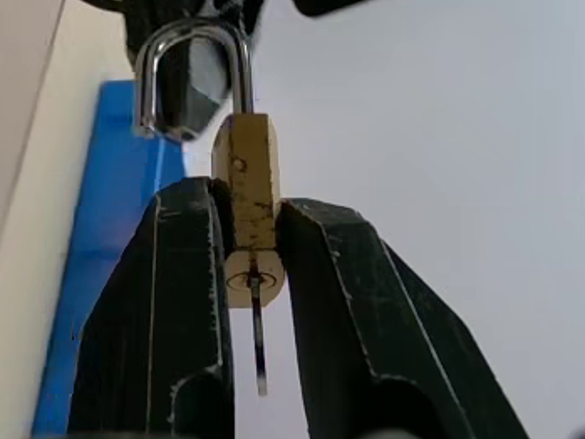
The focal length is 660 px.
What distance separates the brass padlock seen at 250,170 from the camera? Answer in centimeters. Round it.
~10 centimeters
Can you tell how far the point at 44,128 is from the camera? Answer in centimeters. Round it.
~41 centimeters
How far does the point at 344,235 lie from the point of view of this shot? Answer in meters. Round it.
~0.08 meters
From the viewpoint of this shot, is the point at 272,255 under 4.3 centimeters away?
no
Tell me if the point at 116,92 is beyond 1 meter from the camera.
no
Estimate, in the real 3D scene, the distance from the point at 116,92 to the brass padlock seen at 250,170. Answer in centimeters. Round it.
~47 centimeters
